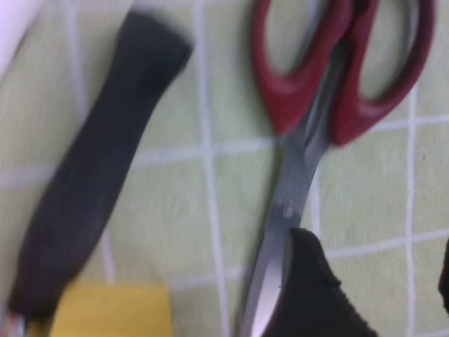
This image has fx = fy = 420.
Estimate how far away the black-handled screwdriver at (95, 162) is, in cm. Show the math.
Real size ~ 10.9 cm
Edge pixels: (20, 315), (164, 23)
Apparent size = sqrt((164 - 20)**2 + (315 - 23)**2) = 326 px
Distance = focal length * real size / apparent size = 420 * 10.9 / 326 = 14.0 cm
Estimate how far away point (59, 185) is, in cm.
14.0
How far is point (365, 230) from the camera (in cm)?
17.2
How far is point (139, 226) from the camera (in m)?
0.155
